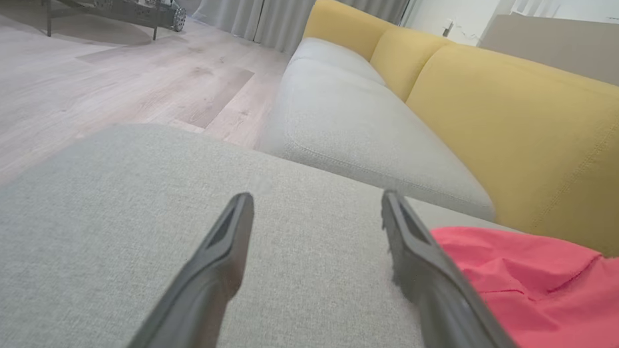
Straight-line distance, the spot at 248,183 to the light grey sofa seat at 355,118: 0.500 meters.
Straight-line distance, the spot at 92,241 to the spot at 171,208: 0.074 meters.
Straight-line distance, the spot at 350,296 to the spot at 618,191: 0.709 meters.
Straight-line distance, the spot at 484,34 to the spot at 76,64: 2.053 meters.
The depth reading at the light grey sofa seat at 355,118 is 0.839 meters.
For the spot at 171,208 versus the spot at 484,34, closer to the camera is the spot at 171,208.
